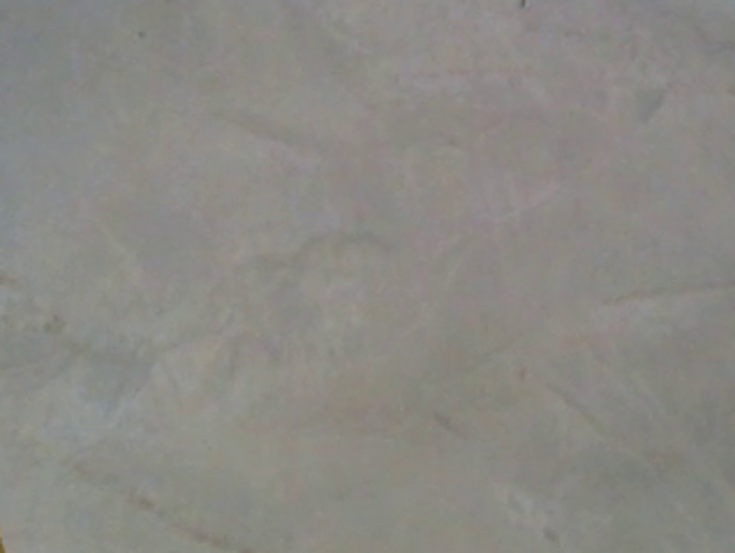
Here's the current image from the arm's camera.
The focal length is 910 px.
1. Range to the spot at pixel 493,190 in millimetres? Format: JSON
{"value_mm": 192}
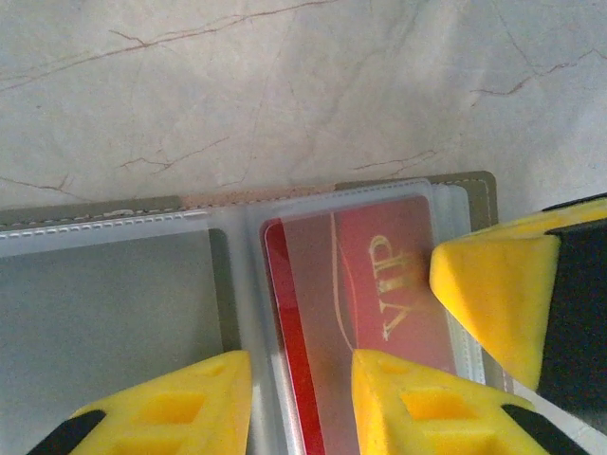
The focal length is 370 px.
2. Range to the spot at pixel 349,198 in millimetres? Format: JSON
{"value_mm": 103}
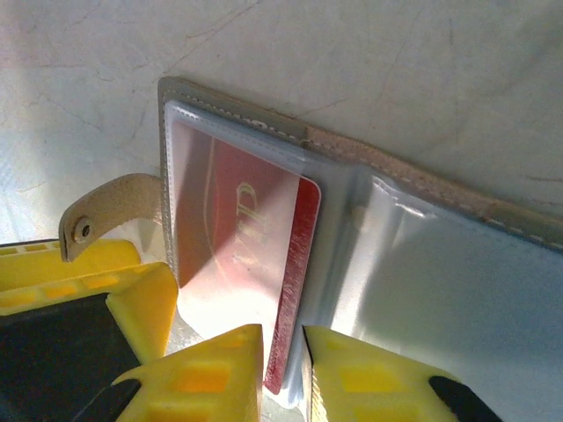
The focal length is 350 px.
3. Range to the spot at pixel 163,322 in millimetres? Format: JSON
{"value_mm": 123}
